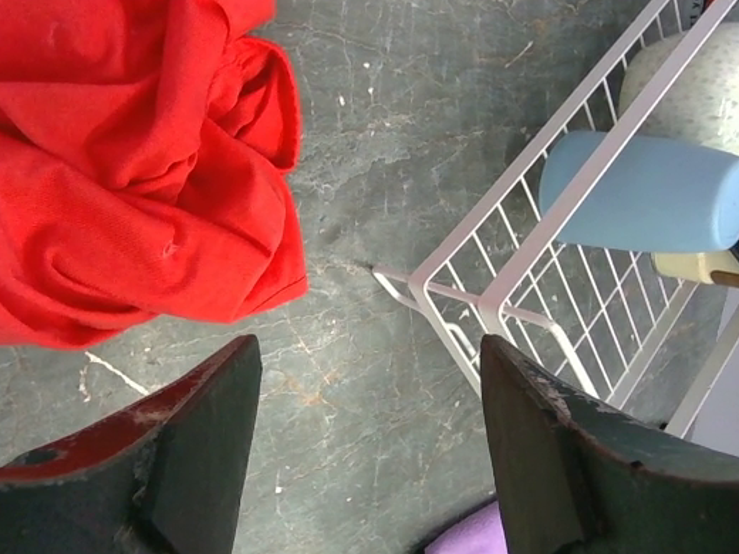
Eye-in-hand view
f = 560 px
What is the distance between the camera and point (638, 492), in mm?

~60 millimetres

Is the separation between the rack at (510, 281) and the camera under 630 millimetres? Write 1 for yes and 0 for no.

1

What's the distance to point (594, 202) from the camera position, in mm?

~335 millimetres

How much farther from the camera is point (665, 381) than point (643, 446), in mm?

~577 millimetres

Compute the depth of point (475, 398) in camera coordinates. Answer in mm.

~442 millimetres

